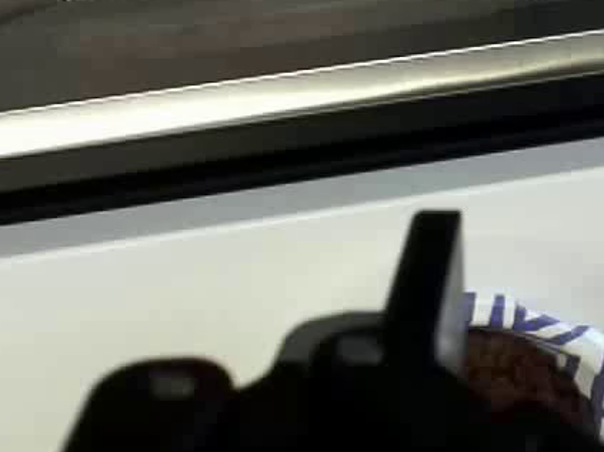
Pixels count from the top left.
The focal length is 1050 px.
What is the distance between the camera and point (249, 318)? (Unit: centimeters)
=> Depth: 41.5 cm.
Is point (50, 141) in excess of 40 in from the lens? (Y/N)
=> N
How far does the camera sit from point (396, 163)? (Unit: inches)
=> Close to 17.8 in.
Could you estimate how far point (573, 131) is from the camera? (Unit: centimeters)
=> About 44.5 cm from the camera.
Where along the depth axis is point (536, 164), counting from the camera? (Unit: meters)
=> Roughly 0.404 m.
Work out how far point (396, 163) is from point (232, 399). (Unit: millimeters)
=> My estimate is 344 mm.
